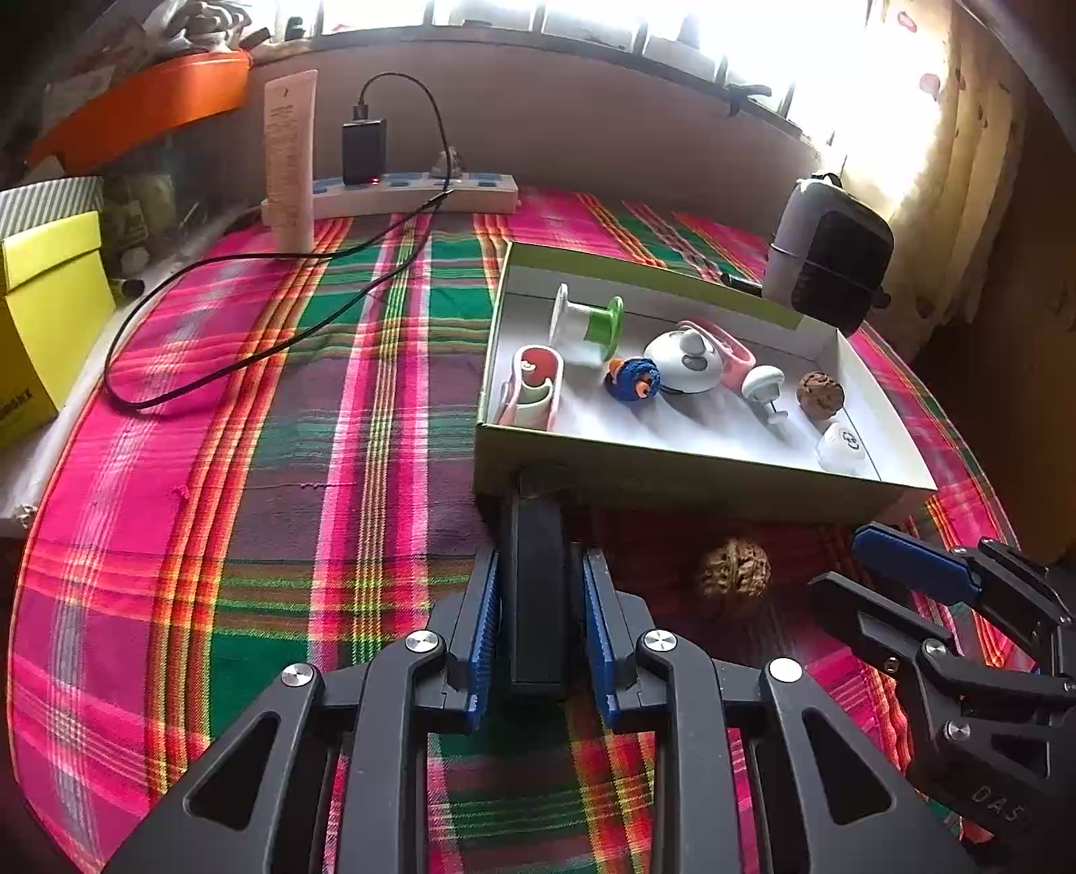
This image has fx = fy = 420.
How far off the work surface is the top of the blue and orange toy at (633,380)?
21 mm.

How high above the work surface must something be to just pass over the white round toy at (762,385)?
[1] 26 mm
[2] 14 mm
[1]

